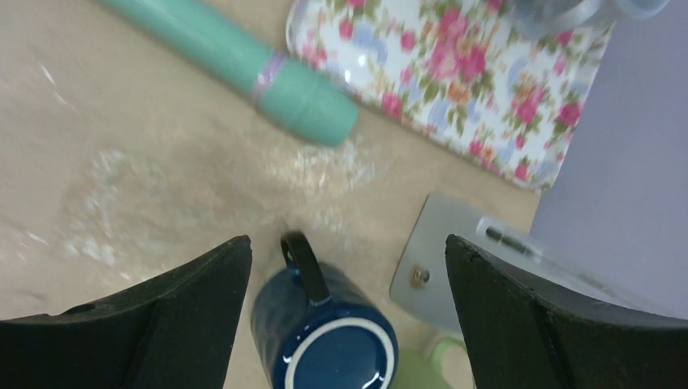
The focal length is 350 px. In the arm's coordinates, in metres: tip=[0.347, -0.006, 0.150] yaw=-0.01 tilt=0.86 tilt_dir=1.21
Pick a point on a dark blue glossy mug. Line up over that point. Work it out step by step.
Dark blue glossy mug: at (323, 332)
Going straight down, the gripper lands at: (294, 234)
Gap right in the image ≈ 0.008 m
Gap up in the image ≈ -0.053 m
Image right, in the arm's axes = (cos(yaw), sin(yaw)) = (cos(-0.01), sin(-0.01)) = (1.000, -0.010)
Image up, in the arm's axes = (-sin(yaw), cos(yaw)) = (0.010, 1.000)
Move = gap right * image right + gap up * image up = 0.008 * (1.000, -0.010) + (-0.053) * (0.010, 1.000) = (0.007, -0.053) m
Target = tip + move = (0.347, -0.006) + (0.007, -0.053) = (0.354, -0.059) m
Distance to move = sqrt(0.007^2 + (-0.053)^2) = 0.053 m
Lined up before moving (within 0.02 m)? 0.053 >= 0.02, so no
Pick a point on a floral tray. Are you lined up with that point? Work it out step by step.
Floral tray: at (486, 88)
Going straight down, the gripper lands at: (294, 234)
Gap right in the image ≈ 0.185 m
Gap up in the image ≈ 0.124 m
Image right, in the arm's axes = (cos(yaw), sin(yaw)) = (cos(-0.01), sin(-0.01)) = (1.000, -0.010)
Image up, in the arm's axes = (-sin(yaw), cos(yaw)) = (0.010, 1.000)
Move = gap right * image right + gap up * image up = 0.185 * (1.000, -0.010) + 0.124 * (0.010, 1.000) = (0.186, 0.122) m
Target = tip + move = (0.347, -0.006) + (0.186, 0.122) = (0.533, 0.116) m
Distance to move = sqrt(0.186^2 + 0.122^2) = 0.222 m
Lined up (within 0.02 m)? 0.222 >= 0.02, so no
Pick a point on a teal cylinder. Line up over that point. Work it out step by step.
Teal cylinder: at (299, 100)
Going straight down, the gripper lands at: (294, 234)
Gap right in the image ≈ 0.001 m
Gap up in the image ≈ 0.086 m
Image right, in the arm's axes = (cos(yaw), sin(yaw)) = (cos(-0.01), sin(-0.01)) = (1.000, -0.010)
Image up, in the arm's axes = (-sin(yaw), cos(yaw)) = (0.010, 1.000)
Move = gap right * image right + gap up * image up = 0.001 * (1.000, -0.010) + 0.086 * (0.010, 1.000) = (0.002, 0.086) m
Target = tip + move = (0.347, -0.006) + (0.002, 0.086) = (0.349, 0.080) m
Distance to move = sqrt(0.002^2 + 0.086^2) = 0.086 m
Lined up before moving (within 0.02 m)? 0.086 >= 0.02, so no
